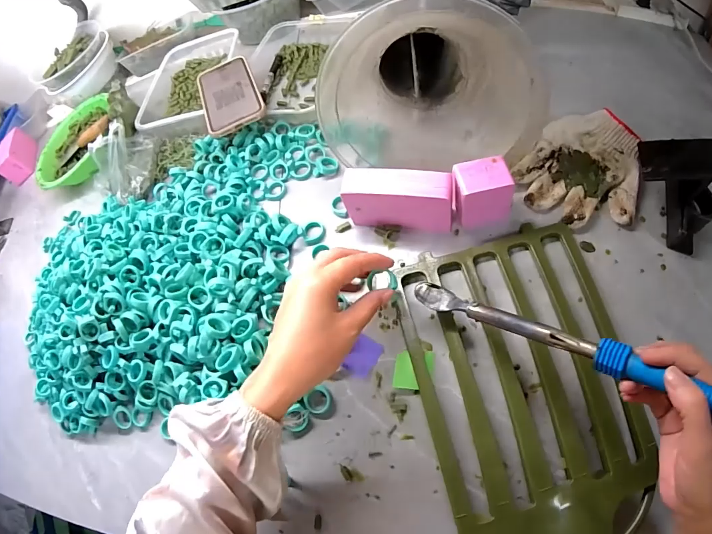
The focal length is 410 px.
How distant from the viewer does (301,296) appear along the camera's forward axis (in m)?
0.314

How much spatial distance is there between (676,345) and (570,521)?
171 mm

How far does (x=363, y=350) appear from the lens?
405 millimetres

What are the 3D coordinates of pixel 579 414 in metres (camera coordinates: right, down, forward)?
(0.210, 0.132, 0.325)

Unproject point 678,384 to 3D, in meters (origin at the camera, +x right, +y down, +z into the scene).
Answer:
(0.205, 0.066, 0.193)

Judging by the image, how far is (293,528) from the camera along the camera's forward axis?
1.140 feet

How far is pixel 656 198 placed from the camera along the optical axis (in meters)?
0.407

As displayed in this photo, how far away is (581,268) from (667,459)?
0.215 meters

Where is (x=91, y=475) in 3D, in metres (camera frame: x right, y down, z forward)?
(-0.363, 0.266, 0.415)

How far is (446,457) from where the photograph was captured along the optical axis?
0.325m

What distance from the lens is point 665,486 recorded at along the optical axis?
20.6cm

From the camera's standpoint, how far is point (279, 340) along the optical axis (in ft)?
1.008

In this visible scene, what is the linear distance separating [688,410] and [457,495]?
204mm

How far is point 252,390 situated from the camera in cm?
28.9

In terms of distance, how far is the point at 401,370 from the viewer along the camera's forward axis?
0.384 m

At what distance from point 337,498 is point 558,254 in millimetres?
340

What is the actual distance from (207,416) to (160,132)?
490 mm

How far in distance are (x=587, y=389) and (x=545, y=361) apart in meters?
0.048
